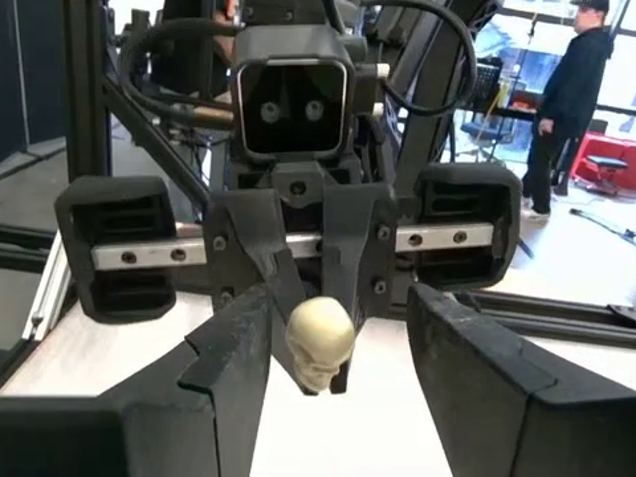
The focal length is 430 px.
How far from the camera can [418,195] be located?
7.55 inches

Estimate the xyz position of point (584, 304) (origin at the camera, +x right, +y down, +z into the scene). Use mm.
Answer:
(372, 91, 607)

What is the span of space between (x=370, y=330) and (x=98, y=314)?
1.207 feet

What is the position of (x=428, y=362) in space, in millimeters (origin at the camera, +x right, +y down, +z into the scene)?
(24, 27, 94)

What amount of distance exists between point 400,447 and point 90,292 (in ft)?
0.956

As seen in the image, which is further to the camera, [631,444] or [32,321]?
[32,321]

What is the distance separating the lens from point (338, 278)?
0.452ft

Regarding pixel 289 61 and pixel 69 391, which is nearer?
pixel 289 61

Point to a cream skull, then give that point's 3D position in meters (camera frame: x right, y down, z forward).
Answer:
[318,341], at (0.000, 0.024, 0.104)

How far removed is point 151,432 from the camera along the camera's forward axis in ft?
0.126

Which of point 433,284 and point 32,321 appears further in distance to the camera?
point 32,321

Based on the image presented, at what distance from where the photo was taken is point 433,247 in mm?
188

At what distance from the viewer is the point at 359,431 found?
0.370 m

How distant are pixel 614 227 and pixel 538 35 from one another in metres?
1.711

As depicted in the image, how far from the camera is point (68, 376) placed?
1.211 ft

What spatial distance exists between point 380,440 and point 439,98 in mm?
318

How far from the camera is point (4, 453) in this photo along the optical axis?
34mm

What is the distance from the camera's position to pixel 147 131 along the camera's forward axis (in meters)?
0.438
